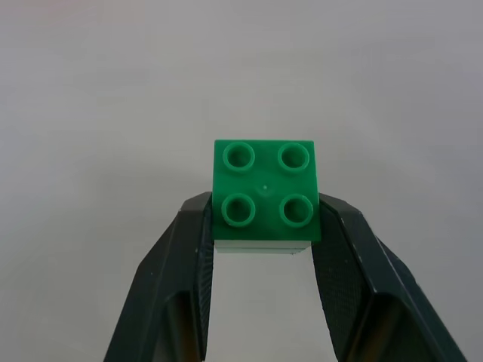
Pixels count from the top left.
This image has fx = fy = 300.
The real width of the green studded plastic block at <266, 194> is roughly 1.2 inches.
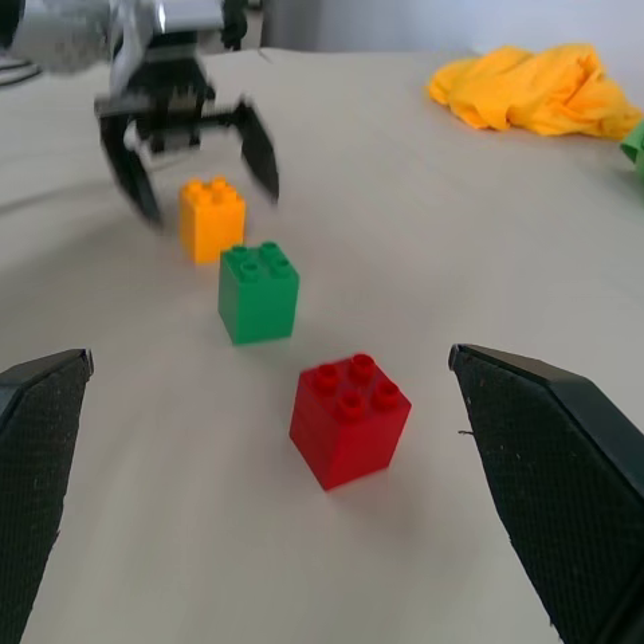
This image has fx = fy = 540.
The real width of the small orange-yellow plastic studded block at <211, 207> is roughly 1.6 inches.
